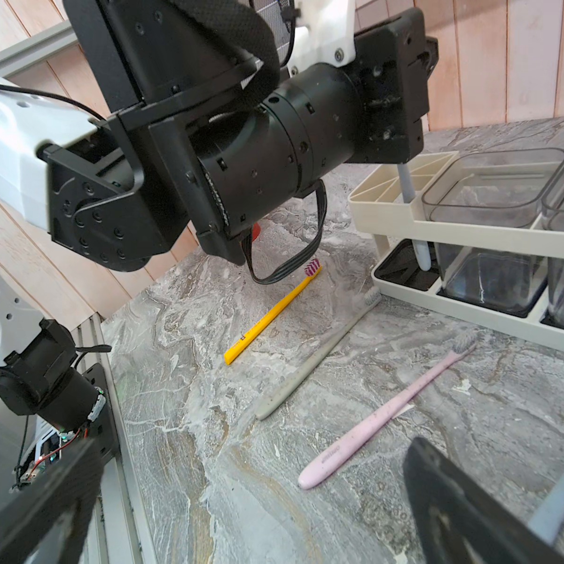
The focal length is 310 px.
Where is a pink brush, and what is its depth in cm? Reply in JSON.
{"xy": [333, 457], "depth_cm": 25.0}
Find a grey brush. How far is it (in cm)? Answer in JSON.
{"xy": [546, 521], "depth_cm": 17.6}
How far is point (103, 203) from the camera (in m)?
0.169
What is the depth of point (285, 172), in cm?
17.1
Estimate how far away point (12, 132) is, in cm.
18.1
